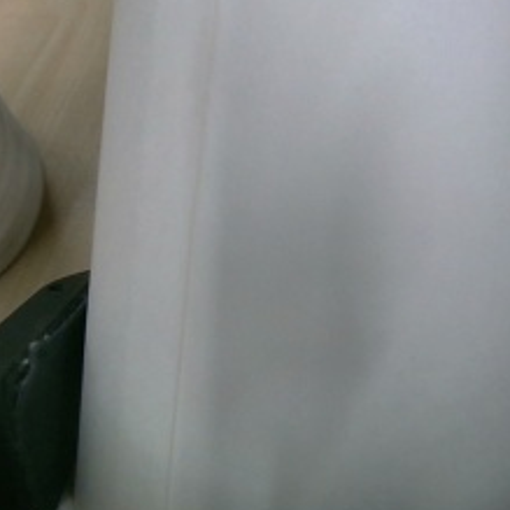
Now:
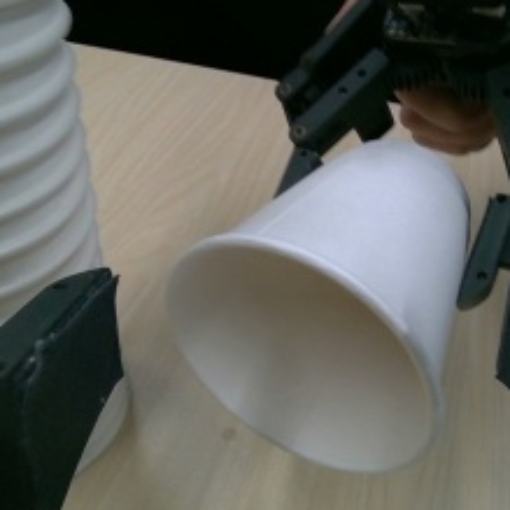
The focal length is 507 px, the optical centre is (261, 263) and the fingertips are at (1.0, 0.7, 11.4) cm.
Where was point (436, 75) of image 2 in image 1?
out of view
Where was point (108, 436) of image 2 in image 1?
[22, 236]
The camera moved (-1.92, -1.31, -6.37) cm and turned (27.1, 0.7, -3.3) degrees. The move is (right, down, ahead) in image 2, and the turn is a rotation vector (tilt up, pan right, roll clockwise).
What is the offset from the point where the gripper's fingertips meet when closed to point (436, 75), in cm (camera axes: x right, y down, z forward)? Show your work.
Same point in image 1: out of view, so can't triangulate
Depth ~ 19.5 cm
Right of the camera = (x - centre x) * depth / focal length = (436 - 261) * 19.5 / 507 = 6.7 cm
Down from the camera = (y - centre y) * depth / focal length = (75 - 263) * 19.5 / 507 = -7.2 cm
Offset = (right, down, depth) - fingertips = (6.7, -7.2, 19.5) - (1.0, 0.7, 11.4) = (5.7, -7.9, 8.1) cm
Between the fingers? no
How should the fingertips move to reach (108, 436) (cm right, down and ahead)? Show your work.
Same point in image 1: (22, 236)
Lens distortion: small
Without the rotation = (22, 236) rotated by (-27.1, -0.7, 3.3) degrees = (-12, 474)
Disparity in x = -12 - 108 = -120 px
Pixels from centre = -12 - 261 = -273 px
Depth = (focal length * move right - pixels from centre * move ahead) / disparity = (507 * (-1.92) - (-273) * (-6.37)) / (-120) = (-973.44 - 1739.01) / (-120) = -2712.45 / (-120) = 22.6 cm
Right of the camera = (x - centre x) * depth / focal length = (108 - 261) * 22.6 / 507 = -6.8 cm
Down from the camera = (y - centre y) * depth / focal length = (436 - 263) * 22.6 / 507 = 7.7 cm
Offset = (right, down, depth) - fingertips = (-6.8, 7.7, 22.6) - (1.0, 0.7, 11.4) = (-7.8, 7.0, 11.2) cm
Between the fingers? no
